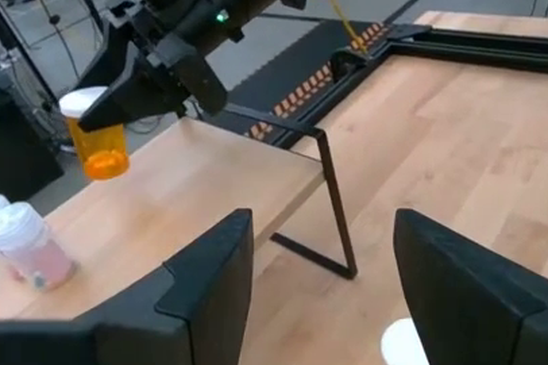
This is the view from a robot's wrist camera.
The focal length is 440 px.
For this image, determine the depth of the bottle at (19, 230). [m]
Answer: 0.29 m.
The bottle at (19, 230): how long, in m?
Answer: 0.06 m.
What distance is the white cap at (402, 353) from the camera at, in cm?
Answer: 30 cm.
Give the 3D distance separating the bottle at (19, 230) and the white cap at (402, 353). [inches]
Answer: 11 in.
